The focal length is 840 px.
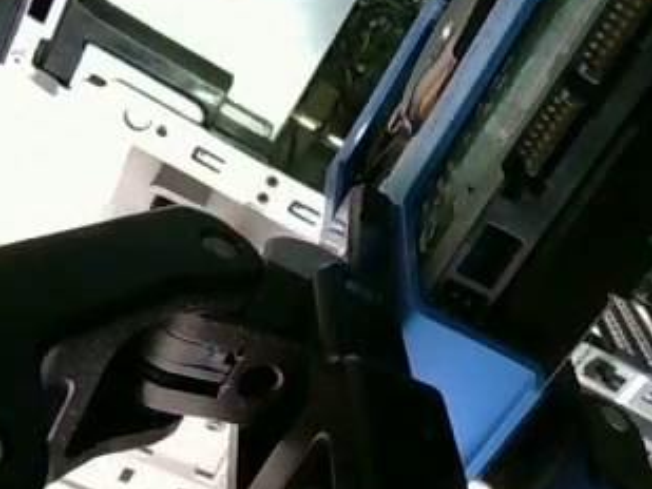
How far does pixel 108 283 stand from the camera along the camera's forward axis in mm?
95

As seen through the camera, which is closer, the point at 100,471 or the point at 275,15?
the point at 275,15

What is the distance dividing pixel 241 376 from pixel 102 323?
0.96 inches

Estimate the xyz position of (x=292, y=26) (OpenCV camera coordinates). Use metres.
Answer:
(-0.011, -0.072, 0.291)

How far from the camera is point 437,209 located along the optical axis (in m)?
0.15

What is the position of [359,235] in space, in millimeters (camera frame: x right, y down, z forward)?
(6, -1, 143)

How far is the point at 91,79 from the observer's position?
28.6cm

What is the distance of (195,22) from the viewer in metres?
0.29

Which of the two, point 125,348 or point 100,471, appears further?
point 100,471

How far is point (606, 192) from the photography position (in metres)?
0.12

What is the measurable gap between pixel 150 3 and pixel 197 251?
20.2 centimetres

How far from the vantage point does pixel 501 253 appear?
0.13m

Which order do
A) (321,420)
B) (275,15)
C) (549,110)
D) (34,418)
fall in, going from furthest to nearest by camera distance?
(275,15) > (549,110) > (321,420) > (34,418)

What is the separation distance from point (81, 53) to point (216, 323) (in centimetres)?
20.4

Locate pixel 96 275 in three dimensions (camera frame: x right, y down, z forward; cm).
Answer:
(-2.6, 0.4, 9.5)

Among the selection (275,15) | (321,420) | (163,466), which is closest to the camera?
(321,420)

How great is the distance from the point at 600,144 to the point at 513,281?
2.4 centimetres

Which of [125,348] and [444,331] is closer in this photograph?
[125,348]

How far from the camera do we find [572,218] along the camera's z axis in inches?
4.94

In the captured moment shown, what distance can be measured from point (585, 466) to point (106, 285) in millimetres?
68

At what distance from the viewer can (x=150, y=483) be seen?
57.8 centimetres

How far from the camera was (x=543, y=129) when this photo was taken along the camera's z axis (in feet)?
0.41

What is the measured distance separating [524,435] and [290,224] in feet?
0.60
